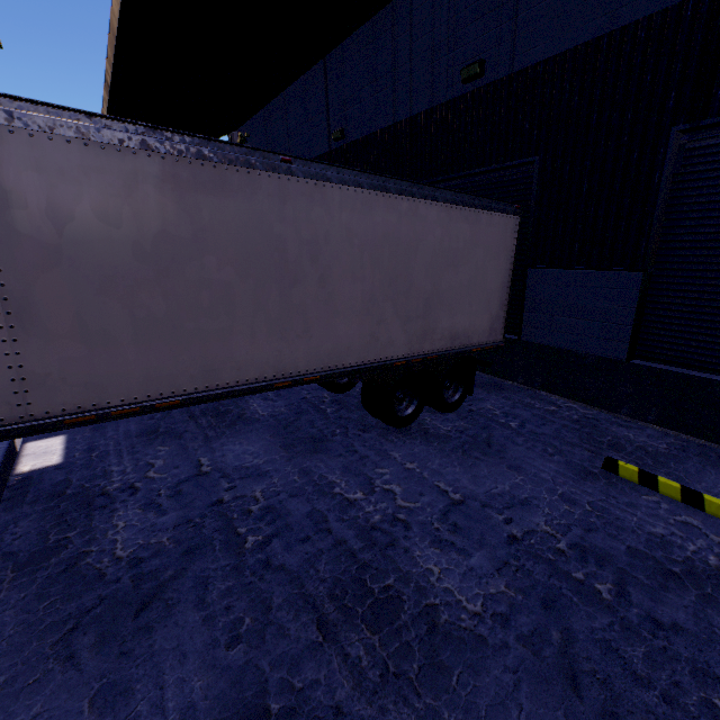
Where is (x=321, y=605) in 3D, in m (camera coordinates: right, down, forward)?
(-0.35, 2.20, 3.21)

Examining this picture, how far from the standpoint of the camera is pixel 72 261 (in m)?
3.29

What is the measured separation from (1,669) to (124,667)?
902 mm

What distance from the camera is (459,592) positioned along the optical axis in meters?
3.36

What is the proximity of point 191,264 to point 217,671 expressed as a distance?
11.9ft

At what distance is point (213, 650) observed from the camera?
2838 millimetres

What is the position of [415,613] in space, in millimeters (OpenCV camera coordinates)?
(488, 2223, 3154)

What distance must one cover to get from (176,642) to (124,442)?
3.99m

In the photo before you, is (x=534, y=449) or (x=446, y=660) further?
(x=534, y=449)

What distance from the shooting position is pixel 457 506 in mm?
4512

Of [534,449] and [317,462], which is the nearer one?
[317,462]

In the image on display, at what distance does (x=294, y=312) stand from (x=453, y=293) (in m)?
3.13

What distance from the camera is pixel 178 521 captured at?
4.21 metres

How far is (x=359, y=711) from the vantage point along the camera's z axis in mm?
2471

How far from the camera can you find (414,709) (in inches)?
97.9

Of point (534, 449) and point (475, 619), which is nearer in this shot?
point (475, 619)

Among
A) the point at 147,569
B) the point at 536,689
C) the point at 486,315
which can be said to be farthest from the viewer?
the point at 486,315

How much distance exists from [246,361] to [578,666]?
4228 mm

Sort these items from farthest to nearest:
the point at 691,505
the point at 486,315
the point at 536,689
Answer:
the point at 486,315
the point at 691,505
the point at 536,689

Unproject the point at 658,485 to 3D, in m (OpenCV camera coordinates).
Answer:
(4.02, 1.69, 4.84)

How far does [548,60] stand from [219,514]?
8752mm

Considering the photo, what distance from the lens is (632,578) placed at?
353 centimetres

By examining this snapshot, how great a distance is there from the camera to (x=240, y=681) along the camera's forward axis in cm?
264
